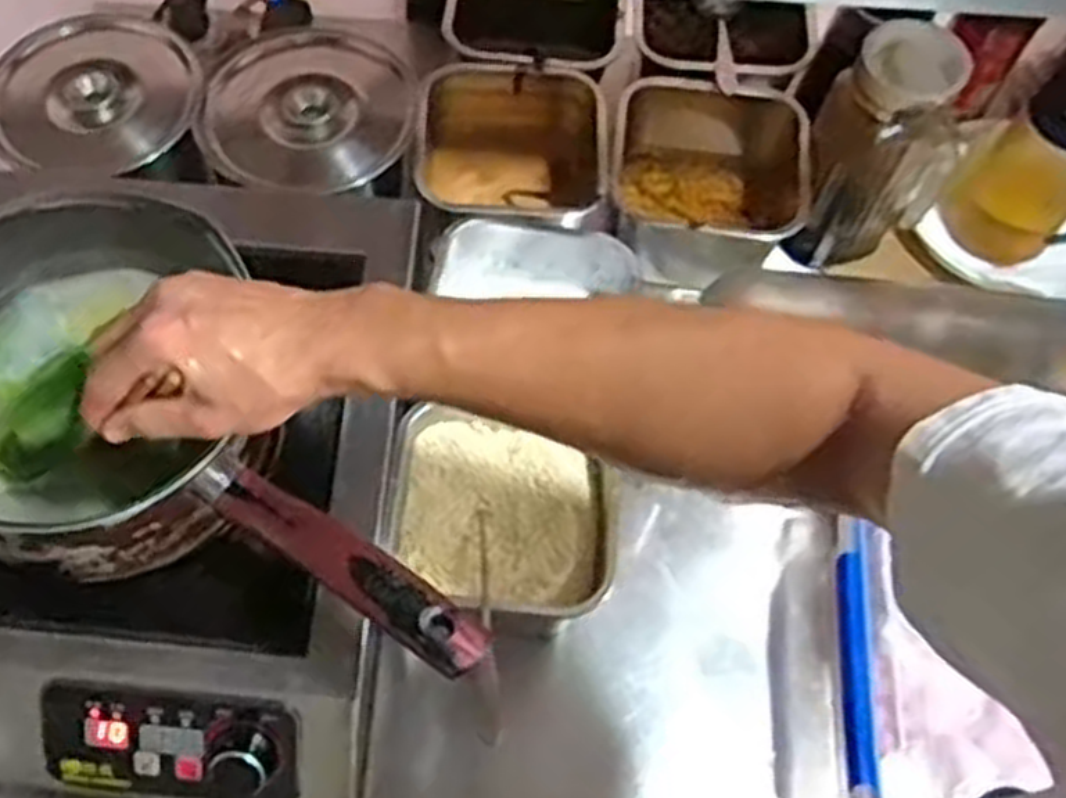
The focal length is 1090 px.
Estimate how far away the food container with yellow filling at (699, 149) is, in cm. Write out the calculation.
Edges: (614, 156), (806, 156)
True size ~ 15.9 cm
Size in the image = 806 - 614 = 192 px
Depth = focal length * true size / size in the image = 1090 * 15.9 / 192 = 90.3 cm
